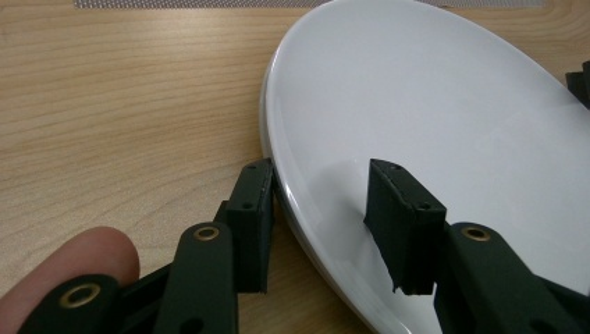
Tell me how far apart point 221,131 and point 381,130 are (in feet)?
0.251

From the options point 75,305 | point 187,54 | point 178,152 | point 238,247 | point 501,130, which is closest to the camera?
point 75,305

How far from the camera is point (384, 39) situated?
0.172 meters

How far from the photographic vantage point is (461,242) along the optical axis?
0.061 meters

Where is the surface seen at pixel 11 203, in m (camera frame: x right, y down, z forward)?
(-0.092, 0.012, 0.097)

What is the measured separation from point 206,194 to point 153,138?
32 mm

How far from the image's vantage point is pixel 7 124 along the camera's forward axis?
108mm

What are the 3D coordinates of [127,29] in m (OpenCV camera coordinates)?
(-0.081, -0.066, 0.144)

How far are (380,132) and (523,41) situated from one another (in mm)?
238

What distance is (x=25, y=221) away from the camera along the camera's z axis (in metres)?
0.096

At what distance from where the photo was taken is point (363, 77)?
0.159 meters

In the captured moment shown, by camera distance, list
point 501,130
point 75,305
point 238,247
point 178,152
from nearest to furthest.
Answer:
point 75,305, point 238,247, point 178,152, point 501,130

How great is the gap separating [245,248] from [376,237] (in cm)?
4.2

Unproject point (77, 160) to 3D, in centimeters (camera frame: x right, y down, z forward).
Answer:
(-7.9, -0.2, 10.9)

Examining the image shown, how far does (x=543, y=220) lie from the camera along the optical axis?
0.150m

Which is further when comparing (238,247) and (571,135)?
(571,135)

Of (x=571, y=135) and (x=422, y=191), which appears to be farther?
(x=571, y=135)

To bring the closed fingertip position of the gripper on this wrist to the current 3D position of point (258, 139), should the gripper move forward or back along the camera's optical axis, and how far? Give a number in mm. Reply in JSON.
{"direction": "forward", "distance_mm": 24}

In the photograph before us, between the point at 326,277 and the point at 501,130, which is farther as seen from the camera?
the point at 501,130

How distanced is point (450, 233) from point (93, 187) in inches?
4.46

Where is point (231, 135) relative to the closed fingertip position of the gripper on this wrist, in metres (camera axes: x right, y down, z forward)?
(-0.038, -0.021, 0.021)

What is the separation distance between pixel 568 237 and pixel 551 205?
0.76 inches

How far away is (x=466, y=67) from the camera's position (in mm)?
189

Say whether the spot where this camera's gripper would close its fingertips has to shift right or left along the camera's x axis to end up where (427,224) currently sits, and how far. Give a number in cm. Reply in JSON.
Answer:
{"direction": "right", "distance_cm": 2.0}

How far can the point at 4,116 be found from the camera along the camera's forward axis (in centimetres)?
10.9

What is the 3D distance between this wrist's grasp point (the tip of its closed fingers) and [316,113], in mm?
34

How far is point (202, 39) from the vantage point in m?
0.156
